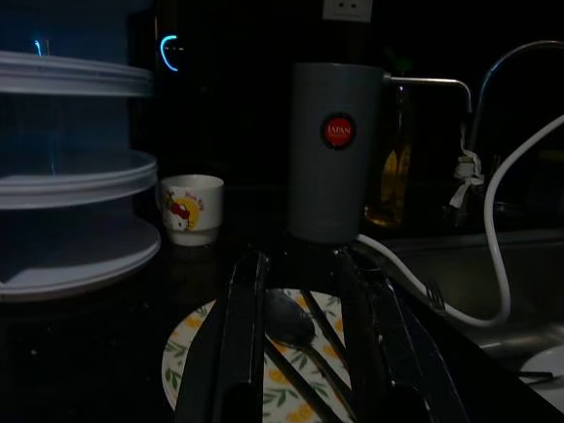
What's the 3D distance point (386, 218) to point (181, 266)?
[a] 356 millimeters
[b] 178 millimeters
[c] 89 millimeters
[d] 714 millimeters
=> [a] 356 millimeters
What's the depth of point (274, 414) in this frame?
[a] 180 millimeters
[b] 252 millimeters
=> [b] 252 millimeters
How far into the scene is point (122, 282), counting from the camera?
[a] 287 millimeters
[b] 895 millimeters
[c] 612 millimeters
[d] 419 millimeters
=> [d] 419 millimeters
